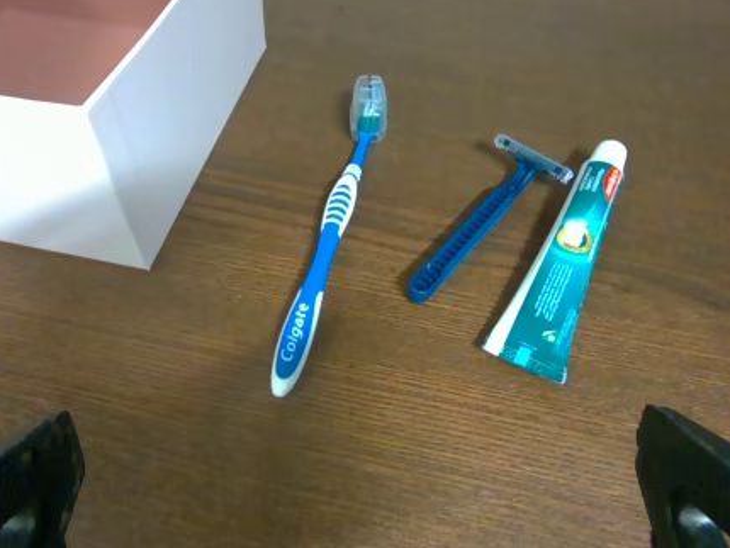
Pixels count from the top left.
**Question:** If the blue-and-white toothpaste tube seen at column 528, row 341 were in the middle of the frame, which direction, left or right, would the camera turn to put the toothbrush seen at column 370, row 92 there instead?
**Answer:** left

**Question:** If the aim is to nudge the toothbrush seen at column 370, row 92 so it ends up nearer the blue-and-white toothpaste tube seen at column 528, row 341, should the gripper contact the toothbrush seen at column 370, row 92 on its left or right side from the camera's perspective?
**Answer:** left

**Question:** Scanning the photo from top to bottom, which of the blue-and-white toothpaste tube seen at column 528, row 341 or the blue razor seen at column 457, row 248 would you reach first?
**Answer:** the blue razor

